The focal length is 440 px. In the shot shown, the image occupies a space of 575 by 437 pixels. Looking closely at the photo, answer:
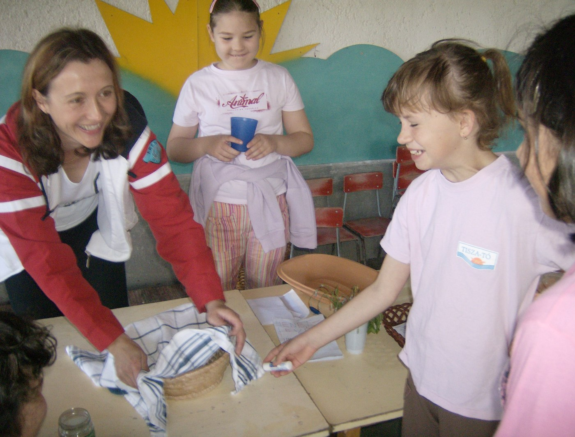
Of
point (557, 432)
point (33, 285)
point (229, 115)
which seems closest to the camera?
point (557, 432)

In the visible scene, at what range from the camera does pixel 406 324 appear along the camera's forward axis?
1.25 m

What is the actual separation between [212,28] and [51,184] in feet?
3.62

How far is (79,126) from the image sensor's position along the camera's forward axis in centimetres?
132

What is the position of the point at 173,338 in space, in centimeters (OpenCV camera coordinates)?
(-29, 31, 114)

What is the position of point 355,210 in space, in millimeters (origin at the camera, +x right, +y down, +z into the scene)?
(631, -74, 4082)

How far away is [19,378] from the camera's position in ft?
2.80

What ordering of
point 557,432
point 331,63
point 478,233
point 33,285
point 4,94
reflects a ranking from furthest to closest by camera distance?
point 331,63
point 4,94
point 33,285
point 478,233
point 557,432

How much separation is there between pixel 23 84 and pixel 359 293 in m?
1.12

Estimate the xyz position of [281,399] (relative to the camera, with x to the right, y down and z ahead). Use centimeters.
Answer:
(-2, 48, 118)

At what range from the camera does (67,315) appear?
123 centimetres

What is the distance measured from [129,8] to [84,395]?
8.79ft

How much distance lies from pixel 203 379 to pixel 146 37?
106 inches

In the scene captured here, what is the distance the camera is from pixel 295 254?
3.83m

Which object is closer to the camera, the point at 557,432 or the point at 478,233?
the point at 557,432

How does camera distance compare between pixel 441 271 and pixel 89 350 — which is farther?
pixel 89 350

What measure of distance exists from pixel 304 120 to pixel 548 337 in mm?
1977

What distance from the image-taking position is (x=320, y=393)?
1.23 metres

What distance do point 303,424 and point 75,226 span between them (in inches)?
44.2

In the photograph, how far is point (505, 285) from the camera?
3.38 feet

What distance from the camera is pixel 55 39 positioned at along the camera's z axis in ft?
4.05

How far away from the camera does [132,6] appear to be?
9.84 ft

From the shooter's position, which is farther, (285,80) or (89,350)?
(285,80)
